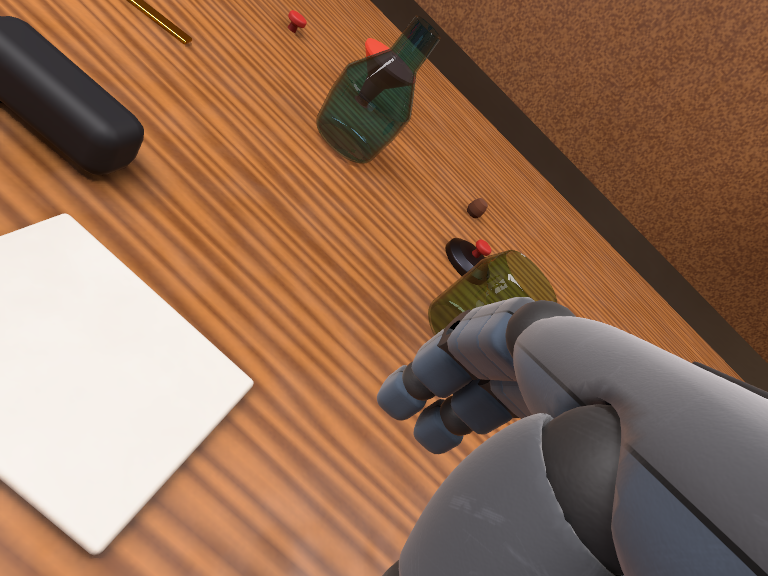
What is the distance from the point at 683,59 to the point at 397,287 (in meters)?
1.336

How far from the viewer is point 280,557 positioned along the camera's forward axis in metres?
0.294

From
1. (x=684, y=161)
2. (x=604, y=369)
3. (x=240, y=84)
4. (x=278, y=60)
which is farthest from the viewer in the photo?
(x=684, y=161)

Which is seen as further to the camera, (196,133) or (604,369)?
(196,133)

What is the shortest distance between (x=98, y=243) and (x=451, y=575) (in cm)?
34.6

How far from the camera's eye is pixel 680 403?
60 millimetres

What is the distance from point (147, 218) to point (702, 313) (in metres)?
2.698

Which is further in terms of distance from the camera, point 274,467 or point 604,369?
point 274,467

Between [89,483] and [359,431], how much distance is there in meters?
0.196

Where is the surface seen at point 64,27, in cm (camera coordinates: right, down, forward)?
(-30.7, -25.0, 45.5)

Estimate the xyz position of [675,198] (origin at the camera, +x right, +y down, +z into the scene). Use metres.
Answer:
(0.937, -0.288, 1.524)

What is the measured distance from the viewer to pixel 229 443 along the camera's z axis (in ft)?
1.037

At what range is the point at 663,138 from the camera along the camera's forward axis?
1460 mm

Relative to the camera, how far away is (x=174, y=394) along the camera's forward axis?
0.304m

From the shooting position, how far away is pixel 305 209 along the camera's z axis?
1.728ft

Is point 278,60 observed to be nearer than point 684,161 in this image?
Yes

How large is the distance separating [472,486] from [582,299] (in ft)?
3.074

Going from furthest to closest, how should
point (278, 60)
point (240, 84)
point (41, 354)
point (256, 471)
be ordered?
point (278, 60)
point (240, 84)
point (256, 471)
point (41, 354)

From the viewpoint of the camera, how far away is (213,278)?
0.389 metres

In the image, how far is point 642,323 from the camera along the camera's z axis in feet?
3.583

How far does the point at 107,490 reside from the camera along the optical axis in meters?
0.251

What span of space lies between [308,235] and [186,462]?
10.61 inches

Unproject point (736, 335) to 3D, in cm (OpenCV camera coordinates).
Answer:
(177.0, 23.9, 238.1)
